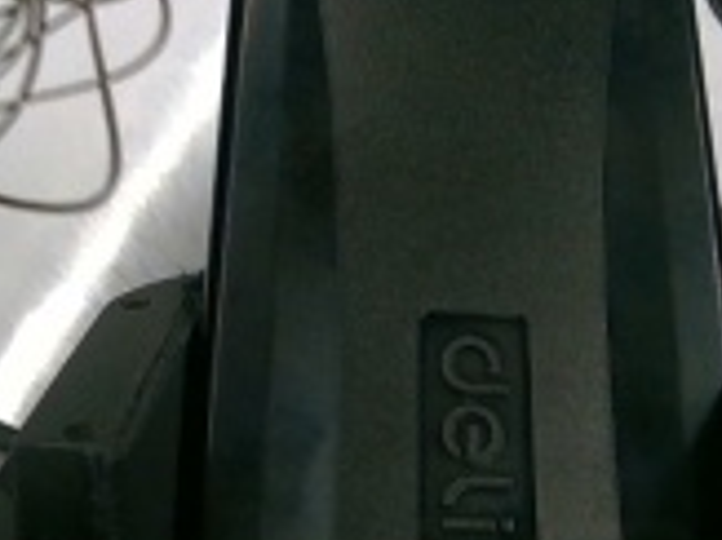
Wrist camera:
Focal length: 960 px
1. What's the distance from my viewpoint to the scribble at (46, 2)?
Its depth is about 17.1 cm.
2. How far from the camera would you say the surface at (702, 409) is?
It's about 7.9 cm away.
3. Camera distance of the surface at (498, 135)?
That's 8.4 cm.
4. Tell me the distance from the camera to the surface at (312, 11).
About 8.7 cm from the camera.
5. Distance between the scribble at (46, 2) and the surface at (702, 409) please
About 13.9 cm apart.
